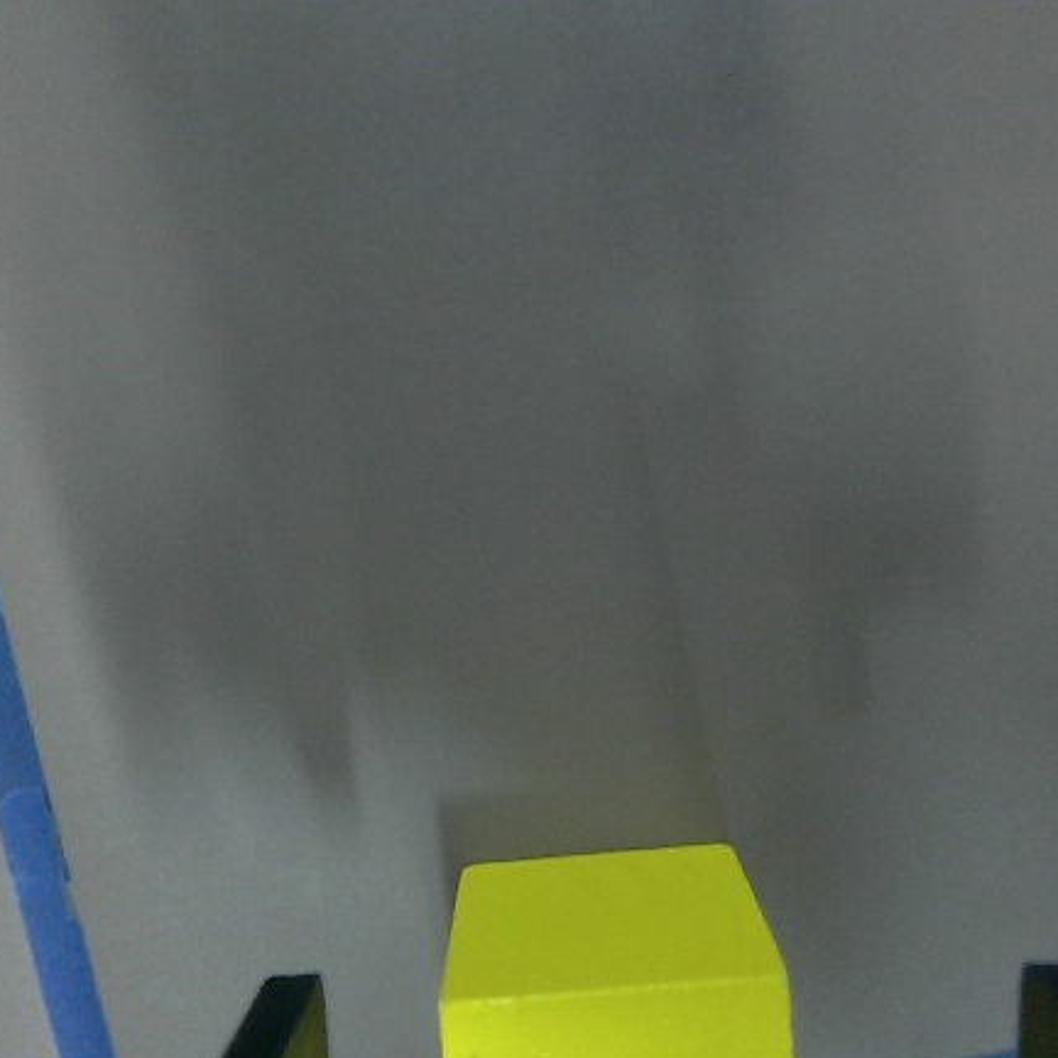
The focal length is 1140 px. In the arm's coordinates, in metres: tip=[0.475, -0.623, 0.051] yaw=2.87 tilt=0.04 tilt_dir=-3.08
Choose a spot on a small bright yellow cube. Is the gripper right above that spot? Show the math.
Small bright yellow cube: pixel (623, 1015)
Where the gripper would land: (665, 994)
Offset right in the image ≈ -0.007 m
Offset up in the image ≈ -0.002 m
Image right, in the arm's axes = (cos(yaw), sin(yaw)) = (cos(2.87), sin(2.87)) = (-0.963, 0.268)
Image up, in the arm's axes = (-sin(yaw), cos(yaw)) = (-0.268, -0.963)
Move = offset right * image right + offset up * image up = -0.007 * (-0.963, 0.268) + (-0.002) * (-0.268, -0.963) = (0.007, 0.000) m
Goal = tip + move = (0.475, -0.623) + (0.007, 0.000) = (0.482, -0.623) m
Distance to move = sqrt(0.007^2 + 0.000^2) = 0.007 m
Lined up (within 0.02 m)? 0.007 < 0.02, so yes
